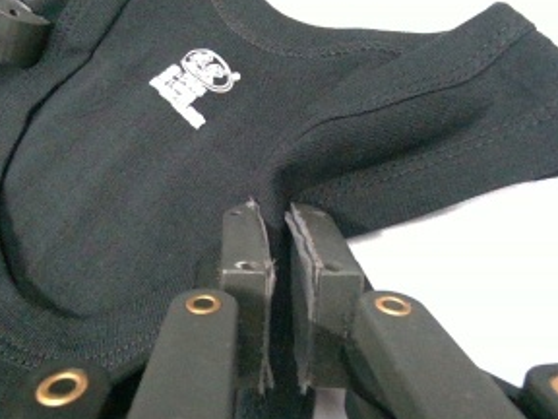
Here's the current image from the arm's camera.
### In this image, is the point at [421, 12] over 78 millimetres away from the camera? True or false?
true

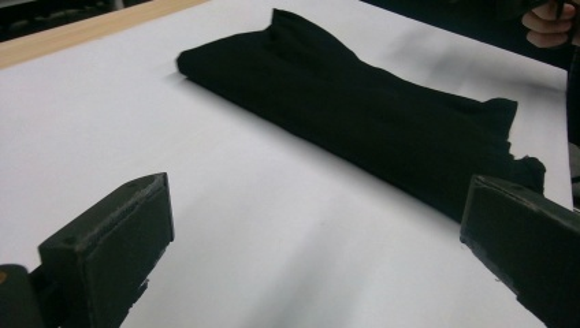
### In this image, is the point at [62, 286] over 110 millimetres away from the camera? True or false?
false

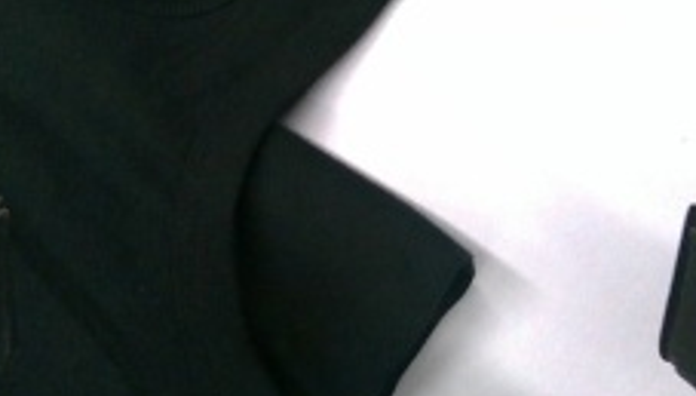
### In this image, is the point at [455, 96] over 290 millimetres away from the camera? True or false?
false

